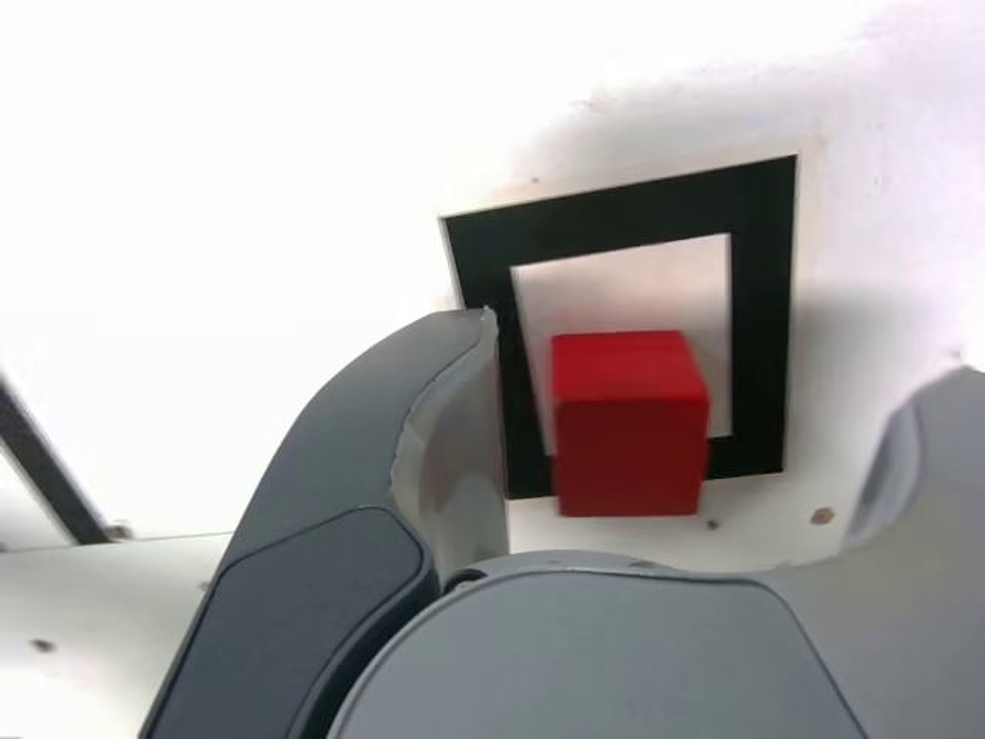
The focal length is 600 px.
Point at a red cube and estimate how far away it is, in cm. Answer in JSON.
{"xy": [631, 393], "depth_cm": 15.5}
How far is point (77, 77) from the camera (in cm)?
16.3
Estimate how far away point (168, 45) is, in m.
0.16
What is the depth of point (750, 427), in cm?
19.9
